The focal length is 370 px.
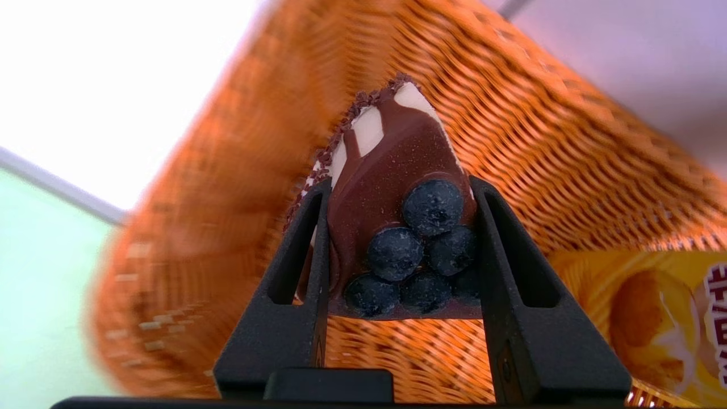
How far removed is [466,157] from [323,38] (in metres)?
0.109

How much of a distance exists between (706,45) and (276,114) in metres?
0.163

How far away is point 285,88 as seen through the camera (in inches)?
6.14

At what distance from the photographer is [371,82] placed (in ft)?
0.631

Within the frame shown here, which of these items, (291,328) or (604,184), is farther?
(604,184)

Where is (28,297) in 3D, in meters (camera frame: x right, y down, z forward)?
(-0.172, 0.046, 0.186)

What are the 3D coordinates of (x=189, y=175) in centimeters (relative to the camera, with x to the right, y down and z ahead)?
(-6.2, -1.1, 12.9)

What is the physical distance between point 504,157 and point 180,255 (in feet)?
0.564

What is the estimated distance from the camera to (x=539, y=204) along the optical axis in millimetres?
226

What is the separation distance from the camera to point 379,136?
0.084 m

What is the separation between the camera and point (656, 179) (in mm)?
184

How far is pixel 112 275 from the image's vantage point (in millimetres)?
119

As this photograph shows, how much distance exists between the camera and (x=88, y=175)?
19.8cm

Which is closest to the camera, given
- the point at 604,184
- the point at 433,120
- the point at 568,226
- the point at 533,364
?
the point at 533,364

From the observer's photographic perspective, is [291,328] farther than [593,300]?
No

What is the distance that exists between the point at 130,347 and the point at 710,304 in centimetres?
20.0

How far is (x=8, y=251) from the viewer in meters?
0.186

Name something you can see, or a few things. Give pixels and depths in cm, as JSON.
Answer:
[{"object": "yellow snack box", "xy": [654, 307], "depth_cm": 14.9}, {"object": "chocolate cake wedge", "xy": [392, 187], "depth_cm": 8.5}, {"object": "green tray", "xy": [40, 284], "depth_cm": 18.7}, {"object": "orange wicker basket", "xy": [539, 147], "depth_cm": 19.4}]
